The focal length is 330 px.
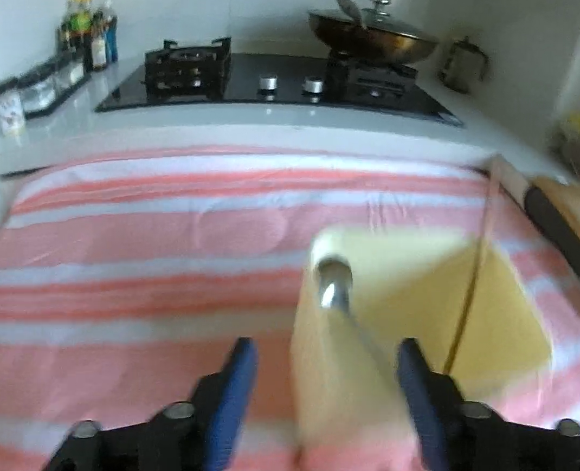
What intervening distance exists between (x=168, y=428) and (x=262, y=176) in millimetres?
438

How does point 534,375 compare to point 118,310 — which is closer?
point 534,375

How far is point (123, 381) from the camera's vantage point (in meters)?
0.249

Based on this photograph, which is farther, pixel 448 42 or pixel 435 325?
pixel 448 42

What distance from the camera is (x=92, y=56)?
2.375 ft

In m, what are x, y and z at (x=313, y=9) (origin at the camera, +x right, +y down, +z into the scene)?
(0.050, -0.690, 0.850)

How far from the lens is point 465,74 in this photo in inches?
35.04

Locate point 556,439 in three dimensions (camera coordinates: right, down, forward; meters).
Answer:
(0.066, 0.051, 0.052)

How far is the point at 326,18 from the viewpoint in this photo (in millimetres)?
607

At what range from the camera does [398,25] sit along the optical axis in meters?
0.623

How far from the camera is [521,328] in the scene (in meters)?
0.193

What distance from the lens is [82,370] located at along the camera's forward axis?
0.249 meters

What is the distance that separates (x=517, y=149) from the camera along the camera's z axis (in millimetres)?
613

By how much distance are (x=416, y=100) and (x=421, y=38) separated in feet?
0.505

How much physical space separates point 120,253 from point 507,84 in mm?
1024

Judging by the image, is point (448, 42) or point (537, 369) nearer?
point (537, 369)

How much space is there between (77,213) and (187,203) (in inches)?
6.49
